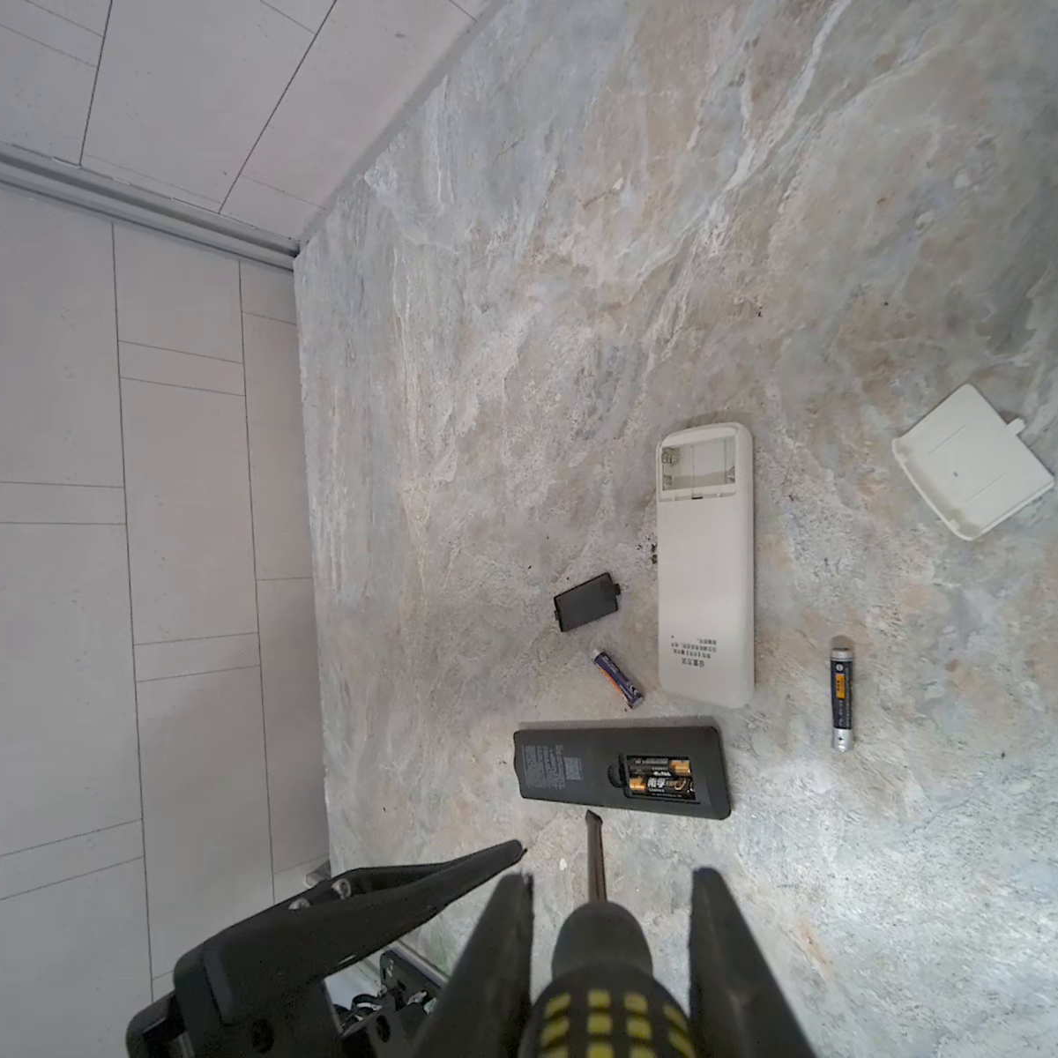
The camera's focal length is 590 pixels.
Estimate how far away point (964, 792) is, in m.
0.242
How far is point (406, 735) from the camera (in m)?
0.565
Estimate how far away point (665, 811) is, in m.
0.334
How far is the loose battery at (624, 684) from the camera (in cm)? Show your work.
Physical span ≈ 3.9 cm
Opposite edges: (599, 652), (639, 704)
Span in the image = √((639 - 599)² + (704 - 652)²) = 66 px
Distance = focal length × physical span / span in the image = 590 × 3.9 / 66 = 34.9 cm
